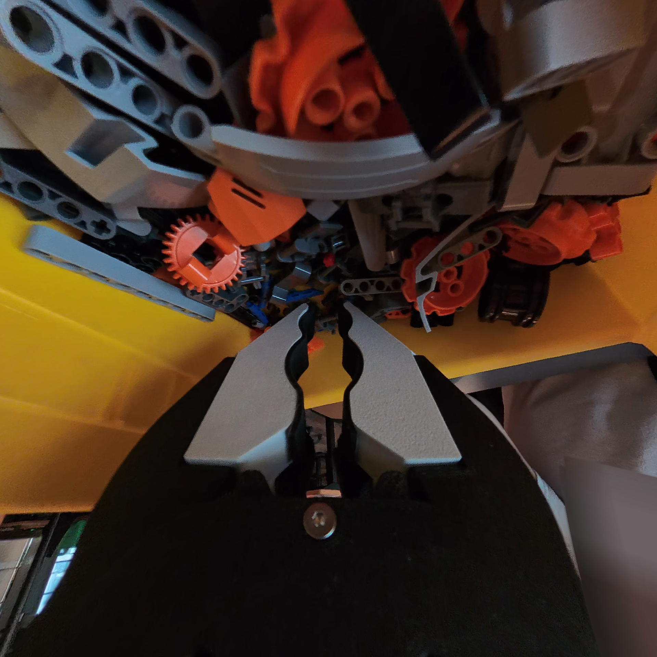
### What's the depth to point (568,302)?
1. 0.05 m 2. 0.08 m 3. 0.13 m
3

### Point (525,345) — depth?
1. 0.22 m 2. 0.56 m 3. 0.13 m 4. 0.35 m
3

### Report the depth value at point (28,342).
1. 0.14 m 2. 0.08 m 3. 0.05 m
2

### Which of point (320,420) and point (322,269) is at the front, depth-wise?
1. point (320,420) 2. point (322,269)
2

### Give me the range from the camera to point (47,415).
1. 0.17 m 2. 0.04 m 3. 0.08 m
3

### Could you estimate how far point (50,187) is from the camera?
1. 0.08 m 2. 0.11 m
1

